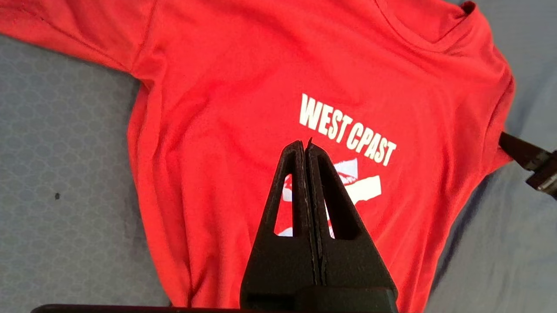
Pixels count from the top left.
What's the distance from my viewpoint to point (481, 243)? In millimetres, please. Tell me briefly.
429 mm, roughly.
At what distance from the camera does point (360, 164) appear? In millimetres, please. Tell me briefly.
Depth: 278 mm.
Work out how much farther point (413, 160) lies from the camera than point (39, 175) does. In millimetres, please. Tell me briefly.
Close to 156 mm.
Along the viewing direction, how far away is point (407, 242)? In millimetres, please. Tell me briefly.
Point (407, 242) sits about 337 mm away.
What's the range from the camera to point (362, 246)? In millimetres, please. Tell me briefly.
Maybe 81 mm.
